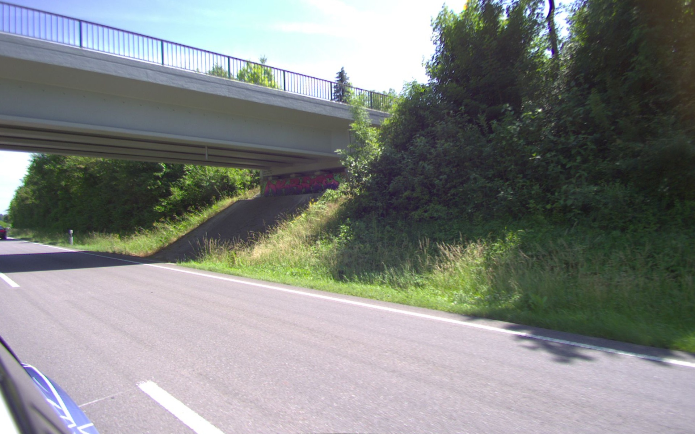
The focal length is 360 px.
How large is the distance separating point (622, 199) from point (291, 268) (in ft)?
28.4

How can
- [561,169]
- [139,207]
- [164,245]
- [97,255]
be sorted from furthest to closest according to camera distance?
[139,207]
[164,245]
[97,255]
[561,169]

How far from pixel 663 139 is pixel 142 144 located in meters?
18.4

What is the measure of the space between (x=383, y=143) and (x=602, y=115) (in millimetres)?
6958

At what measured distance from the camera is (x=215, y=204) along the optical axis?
26.1 m

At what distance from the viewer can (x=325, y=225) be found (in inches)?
555

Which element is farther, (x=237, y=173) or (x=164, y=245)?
(x=237, y=173)

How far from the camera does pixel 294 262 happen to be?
11.3 meters

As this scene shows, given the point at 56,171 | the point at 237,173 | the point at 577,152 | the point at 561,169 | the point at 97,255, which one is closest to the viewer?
the point at 561,169

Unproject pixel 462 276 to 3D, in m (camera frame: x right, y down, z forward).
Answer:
(2.66, 1.30, 7.99)

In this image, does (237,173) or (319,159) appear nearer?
(319,159)

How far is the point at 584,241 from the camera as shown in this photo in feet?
27.6

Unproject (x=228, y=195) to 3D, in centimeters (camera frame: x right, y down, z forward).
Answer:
(-827, -144, 2638)

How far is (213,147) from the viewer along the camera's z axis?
52.6 feet

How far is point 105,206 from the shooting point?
35.4m

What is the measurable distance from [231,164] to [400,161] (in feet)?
40.1

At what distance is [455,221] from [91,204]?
1447 inches

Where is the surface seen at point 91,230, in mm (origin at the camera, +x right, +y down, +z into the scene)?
(-25044, 1384, 36097)

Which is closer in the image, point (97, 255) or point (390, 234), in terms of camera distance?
point (390, 234)

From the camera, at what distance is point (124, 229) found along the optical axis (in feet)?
104

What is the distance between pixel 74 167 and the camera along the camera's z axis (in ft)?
111

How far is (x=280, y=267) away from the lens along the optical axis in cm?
1110

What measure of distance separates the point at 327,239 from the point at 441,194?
14.0ft
